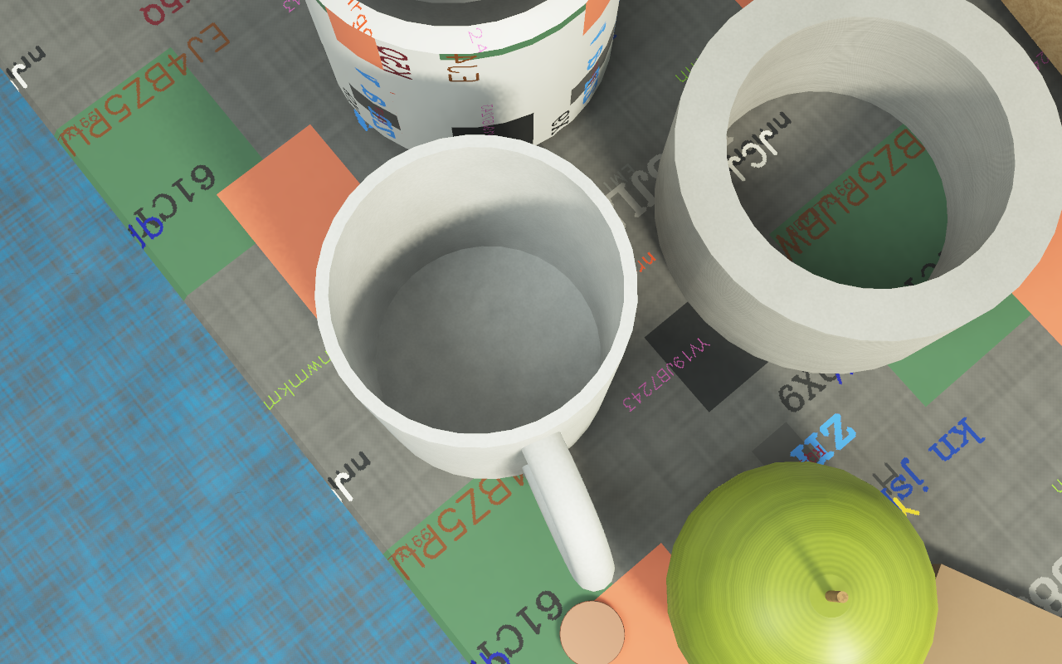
What distance is the mug at pixel (484, 317) from the camera at, in cm? Format: JSON
=> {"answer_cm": 32.8}
How far does the camera sit from the coin at pixel (591, 633), in cm? Format: JSON
=> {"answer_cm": 31.2}
What depth does the camera see the point at (836, 643) at, in cm? Format: JSON
=> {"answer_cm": 25.5}
how far apart the mug at pixel (484, 317) and the coin at pixel (591, 633)
Use cm. Format: JSON
=> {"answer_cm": 9.5}
How far off is the point at (770, 457) from whoever took this picture, in cm? Format: JSON
=> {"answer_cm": 32.4}
What's the depth to the point at (977, 642), in cm? Format: JSON
=> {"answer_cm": 30.6}
How far away does the point at (761, 362) sit from the point where this was shot, in cm? Format: JSON
=> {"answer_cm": 33.0}
